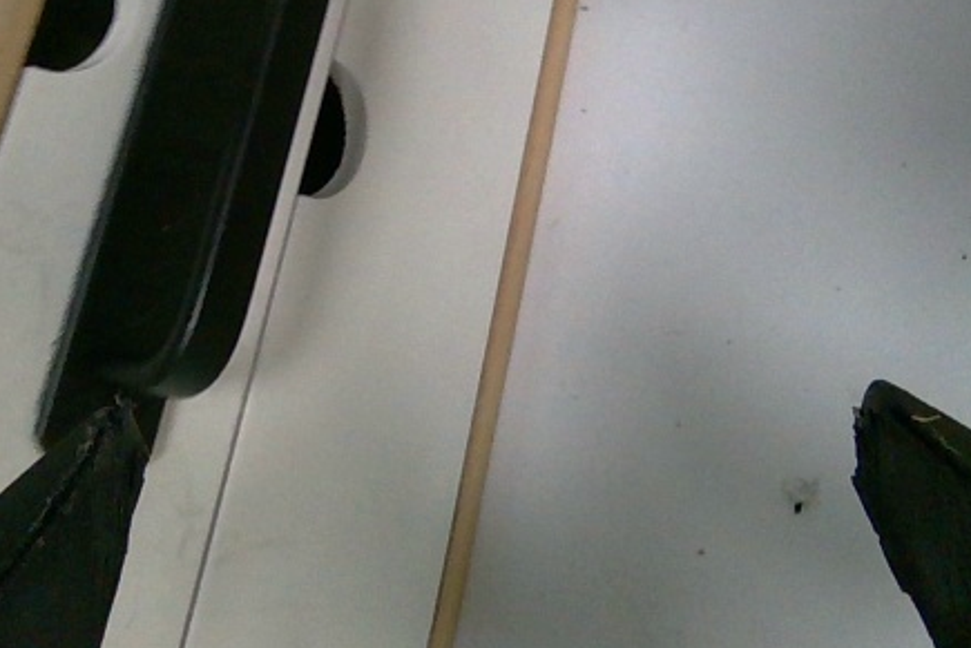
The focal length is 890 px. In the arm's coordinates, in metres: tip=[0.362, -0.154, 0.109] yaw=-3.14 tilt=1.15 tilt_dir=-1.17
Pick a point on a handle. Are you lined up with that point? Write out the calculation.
Handle: pixel (190, 202)
Spot straight below the gripper: (881, 547)
Offset right in the picture ≈ -0.079 m
Offset up in the picture ≈ 0.056 m
Picture right, in the arm's axes = (cos(yaw), sin(yaw)) = (cos(-3.14), sin(-3.14)) = (-1.000, -0.002)
Picture up, in the arm's axes = (-sin(yaw), cos(yaw)) = (0.002, -1.000)
Move = offset right × picture right + offset up × picture up = -0.079 × (-1.000, -0.002) + 0.056 × (0.002, -1.000) = (0.079, -0.056) m
Goal = tip + move = (0.362, -0.154) + (0.079, -0.056) = (0.441, -0.210) m
Length of the move = √(0.079² + (-0.056)²) = 0.097 m
Lined up (within 0.02 m)? 0.097 ≥ 0.02, so no
